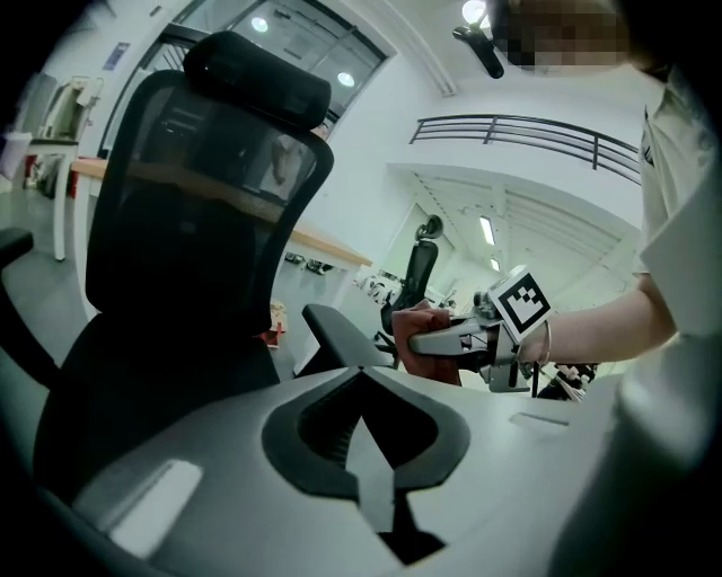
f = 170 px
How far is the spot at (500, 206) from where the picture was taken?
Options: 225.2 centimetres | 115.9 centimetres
225.2 centimetres
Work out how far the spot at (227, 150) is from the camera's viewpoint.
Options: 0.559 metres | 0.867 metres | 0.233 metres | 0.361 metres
0.233 metres
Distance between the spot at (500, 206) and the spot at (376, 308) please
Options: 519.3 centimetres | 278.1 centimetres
278.1 centimetres
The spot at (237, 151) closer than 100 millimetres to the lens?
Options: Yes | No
No
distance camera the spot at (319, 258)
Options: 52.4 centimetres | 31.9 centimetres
52.4 centimetres
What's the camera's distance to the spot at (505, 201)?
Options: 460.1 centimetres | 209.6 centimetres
209.6 centimetres
